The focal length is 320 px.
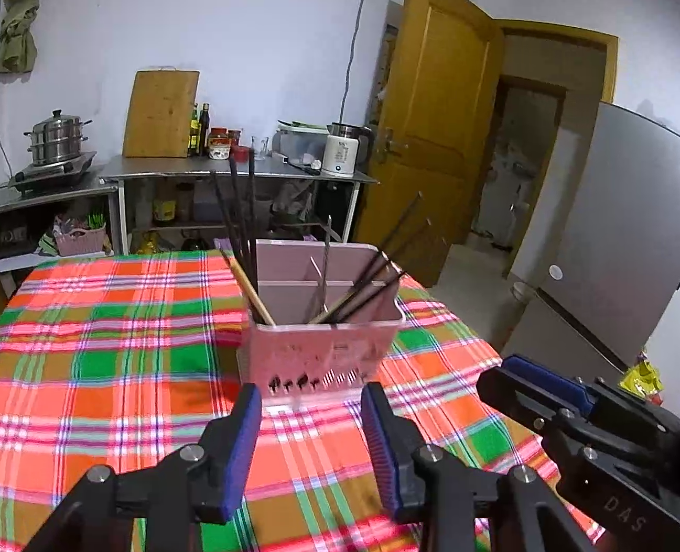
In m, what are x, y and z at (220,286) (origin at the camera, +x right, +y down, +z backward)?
(-0.184, 0.014, -0.478)

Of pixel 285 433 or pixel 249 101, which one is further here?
pixel 249 101

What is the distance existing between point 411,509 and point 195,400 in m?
0.277

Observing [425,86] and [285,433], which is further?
[425,86]

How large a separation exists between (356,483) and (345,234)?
1353mm

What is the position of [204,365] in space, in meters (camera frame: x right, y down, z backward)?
(-0.146, 0.095, -0.317)

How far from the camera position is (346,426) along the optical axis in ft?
0.984

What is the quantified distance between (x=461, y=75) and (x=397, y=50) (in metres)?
0.444

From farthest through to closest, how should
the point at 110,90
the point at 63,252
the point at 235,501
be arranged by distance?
the point at 110,90
the point at 63,252
the point at 235,501

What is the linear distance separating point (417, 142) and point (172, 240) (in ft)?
4.476

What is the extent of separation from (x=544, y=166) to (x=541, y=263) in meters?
0.886

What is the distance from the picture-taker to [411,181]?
167.6 centimetres

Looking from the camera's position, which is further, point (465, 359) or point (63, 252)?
point (63, 252)

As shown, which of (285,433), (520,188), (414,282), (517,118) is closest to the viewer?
(285,433)

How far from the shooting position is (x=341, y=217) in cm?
159.5

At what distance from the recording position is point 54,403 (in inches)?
8.20

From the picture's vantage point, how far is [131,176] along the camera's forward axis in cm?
93.7

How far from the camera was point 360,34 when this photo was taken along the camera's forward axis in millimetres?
1447

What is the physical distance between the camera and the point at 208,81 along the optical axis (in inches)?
49.43

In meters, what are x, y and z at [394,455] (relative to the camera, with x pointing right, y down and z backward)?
(0.016, 0.048, -0.077)

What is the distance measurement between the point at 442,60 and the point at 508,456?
1.772 metres

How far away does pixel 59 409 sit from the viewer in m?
0.206

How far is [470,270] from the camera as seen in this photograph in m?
2.795
